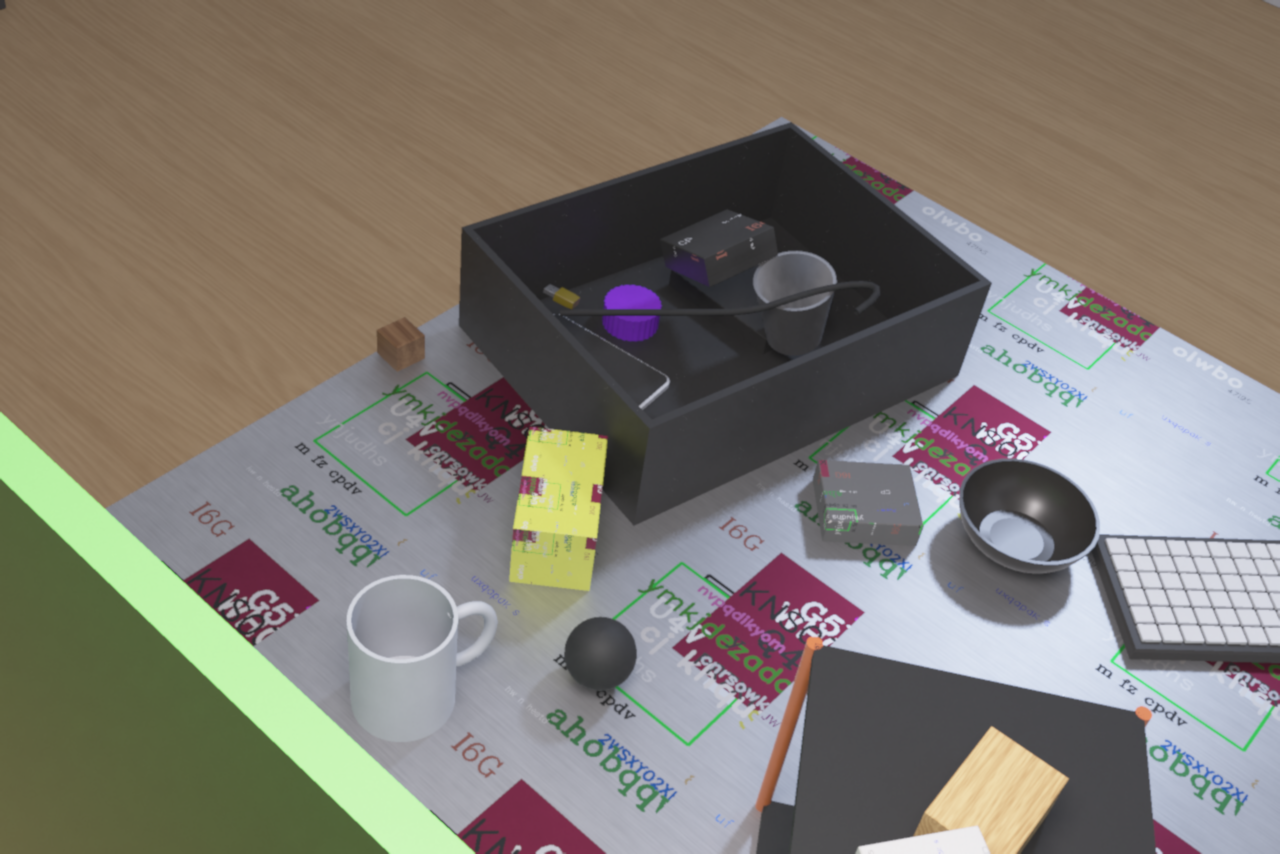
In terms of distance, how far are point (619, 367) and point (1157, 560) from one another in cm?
51.8

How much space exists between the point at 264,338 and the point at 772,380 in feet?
5.52

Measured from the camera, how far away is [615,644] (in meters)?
1.10

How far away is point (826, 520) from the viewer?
1256mm

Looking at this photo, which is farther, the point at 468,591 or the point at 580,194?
the point at 580,194

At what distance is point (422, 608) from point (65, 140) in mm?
2371

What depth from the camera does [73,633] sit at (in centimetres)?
62.2

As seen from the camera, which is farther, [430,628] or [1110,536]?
[1110,536]

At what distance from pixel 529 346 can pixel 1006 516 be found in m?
0.46

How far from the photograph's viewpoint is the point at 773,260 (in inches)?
54.32

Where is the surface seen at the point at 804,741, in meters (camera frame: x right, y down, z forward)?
(0.100, 0.191, 0.879)

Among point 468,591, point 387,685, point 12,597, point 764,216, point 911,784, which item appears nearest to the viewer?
point 12,597

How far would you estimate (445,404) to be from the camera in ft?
4.39

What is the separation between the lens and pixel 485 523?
48.82 inches

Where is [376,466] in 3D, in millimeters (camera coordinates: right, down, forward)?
(-232, 35, 1273)

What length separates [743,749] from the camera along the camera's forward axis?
1107mm

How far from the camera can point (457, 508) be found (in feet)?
4.10
